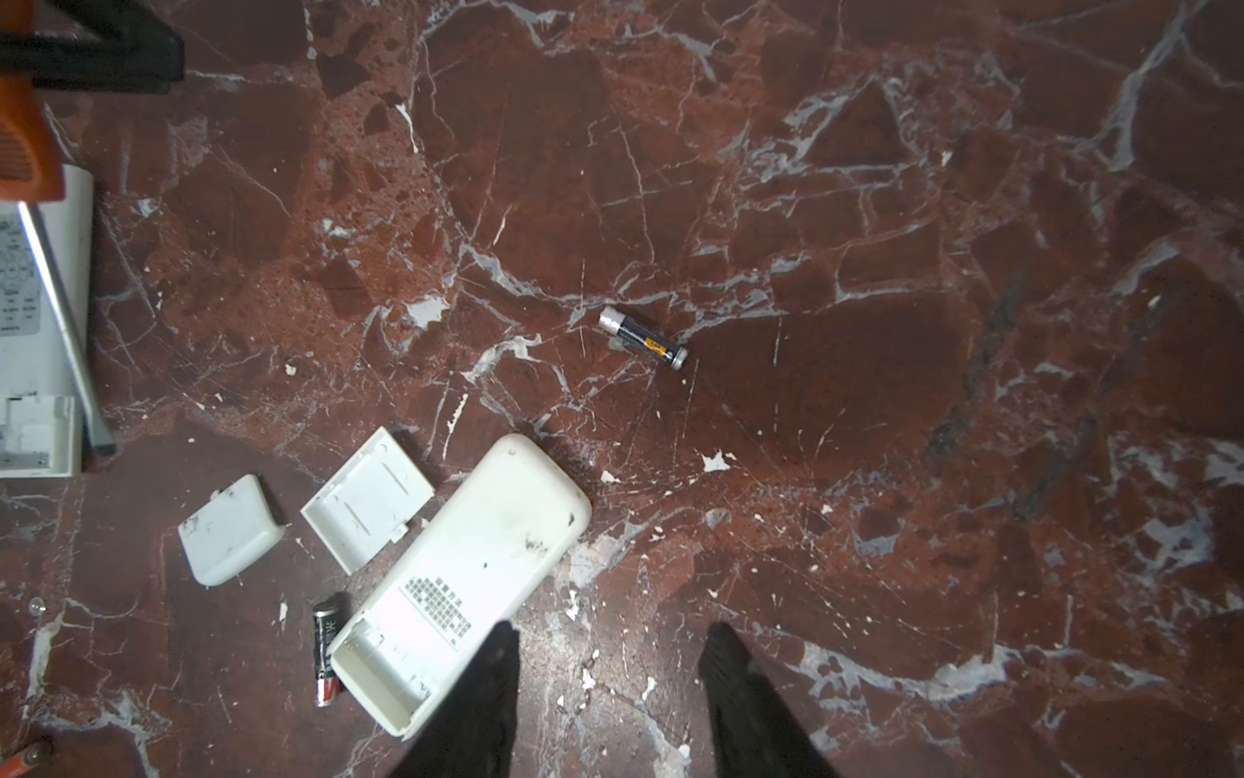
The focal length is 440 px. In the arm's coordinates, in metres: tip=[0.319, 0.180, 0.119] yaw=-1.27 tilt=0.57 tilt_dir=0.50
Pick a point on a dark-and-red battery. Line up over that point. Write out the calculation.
Dark-and-red battery: pixel (323, 636)
Going straight down, the gripper lands at: (631, 529)
Gap right in the image ~ -0.149 m
Gap up in the image ~ -0.049 m
Image right, in the arm's axes = (cos(yaw), sin(yaw)) = (cos(-1.27), sin(-1.27)) = (0.296, -0.955)
Image up, in the arm's axes = (-sin(yaw), cos(yaw)) = (0.955, 0.296)
Move = gap right * image right + gap up * image up = -0.149 * (0.296, -0.955) + (-0.049) * (0.955, 0.296) = (-0.091, 0.128) m
New position = tip + move = (0.319, 0.180) + (-0.091, 0.128) = (0.228, 0.308) m
Distance to move = sqrt((-0.091)**2 + 0.128**2) = 0.157 m
Lined up to begin with (within 0.02 m)? 0.157 >= 0.02, so no
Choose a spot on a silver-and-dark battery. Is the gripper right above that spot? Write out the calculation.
Silver-and-dark battery: pixel (643, 338)
Going straight down, the gripper lands at: (631, 529)
Gap right in the image ~ 0.007 m
Gap up in the image ~ 0.081 m
Image right, in the arm's axes = (cos(yaw), sin(yaw)) = (cos(-1.27), sin(-1.27)) = (0.296, -0.955)
Image up, in the arm's axes = (-sin(yaw), cos(yaw)) = (0.955, 0.296)
Move = gap right * image right + gap up * image up = 0.007 * (0.296, -0.955) + 0.081 * (0.955, 0.296) = (0.079, 0.017) m
New position = tip + move = (0.319, 0.180) + (0.079, 0.017) = (0.398, 0.197) m
Distance to move = sqrt(0.079**2 + 0.017**2) = 0.081 m
Lined up (within 0.02 m)? 0.081 >= 0.02, so no
